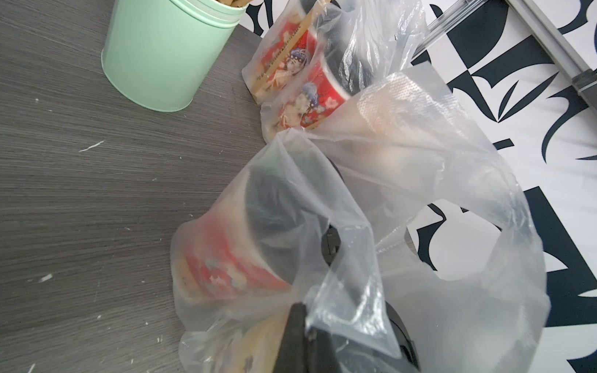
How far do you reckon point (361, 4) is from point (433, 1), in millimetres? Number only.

528

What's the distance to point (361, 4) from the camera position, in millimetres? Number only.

278

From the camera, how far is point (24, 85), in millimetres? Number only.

224

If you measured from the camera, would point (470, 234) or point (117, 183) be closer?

point (117, 183)

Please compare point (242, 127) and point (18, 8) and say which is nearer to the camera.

point (18, 8)

